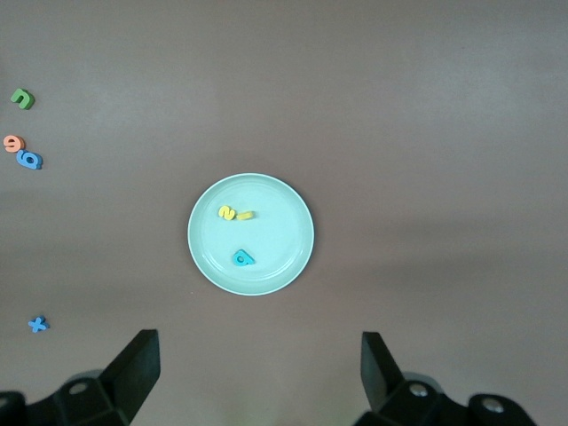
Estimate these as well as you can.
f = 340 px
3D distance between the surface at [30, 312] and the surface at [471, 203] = 30.4in
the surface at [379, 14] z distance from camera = 20.0in
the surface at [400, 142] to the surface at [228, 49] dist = 11.9in
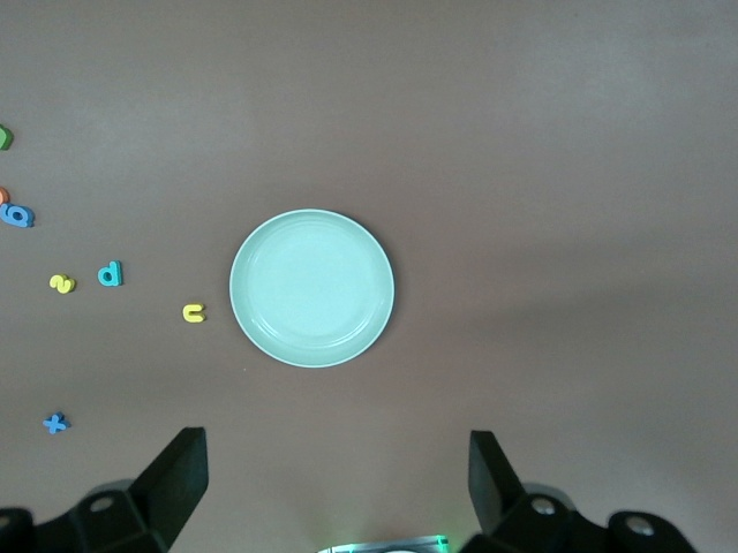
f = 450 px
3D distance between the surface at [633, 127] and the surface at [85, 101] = 25.2in
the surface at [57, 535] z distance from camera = 4.0in
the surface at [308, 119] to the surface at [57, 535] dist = 19.0in
